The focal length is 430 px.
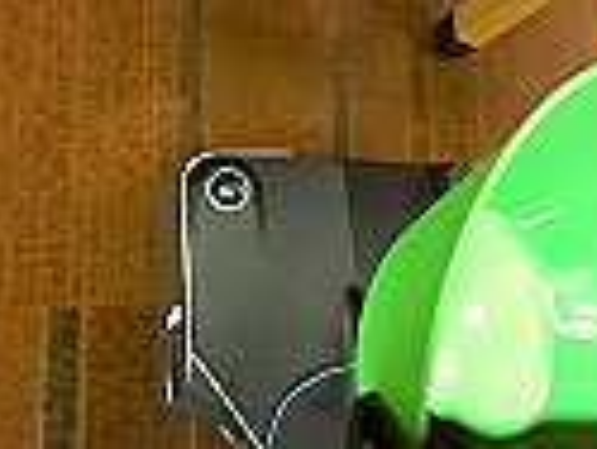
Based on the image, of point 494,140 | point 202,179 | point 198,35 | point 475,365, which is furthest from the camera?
point 494,140

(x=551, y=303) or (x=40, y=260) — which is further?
(x=40, y=260)

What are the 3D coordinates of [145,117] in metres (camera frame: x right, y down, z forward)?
(-0.279, -0.197, 0.796)

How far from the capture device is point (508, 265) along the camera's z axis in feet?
0.607

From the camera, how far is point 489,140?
1136 mm

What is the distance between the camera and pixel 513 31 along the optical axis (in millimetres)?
1210

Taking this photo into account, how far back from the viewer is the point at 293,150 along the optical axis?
36.29 inches

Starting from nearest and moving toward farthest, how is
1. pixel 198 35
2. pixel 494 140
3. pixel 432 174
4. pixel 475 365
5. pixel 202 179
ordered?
pixel 475 365 → pixel 202 179 → pixel 432 174 → pixel 198 35 → pixel 494 140

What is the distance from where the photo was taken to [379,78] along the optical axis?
39.89 inches

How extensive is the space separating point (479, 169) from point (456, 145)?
1028 millimetres

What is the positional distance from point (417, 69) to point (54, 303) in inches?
36.54

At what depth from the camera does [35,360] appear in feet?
2.273

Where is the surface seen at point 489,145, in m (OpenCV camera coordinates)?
(0.504, -0.208, 1.135)

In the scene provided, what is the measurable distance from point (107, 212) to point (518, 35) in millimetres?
1179

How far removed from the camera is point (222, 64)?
863mm

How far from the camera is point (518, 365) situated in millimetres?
185

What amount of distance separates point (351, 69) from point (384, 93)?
0.099m

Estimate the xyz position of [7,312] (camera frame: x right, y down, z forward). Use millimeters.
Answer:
(-456, 139, 686)

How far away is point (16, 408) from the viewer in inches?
26.68

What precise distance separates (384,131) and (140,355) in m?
0.696

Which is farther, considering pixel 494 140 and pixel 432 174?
pixel 494 140

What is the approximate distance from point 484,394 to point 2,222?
0.758 m
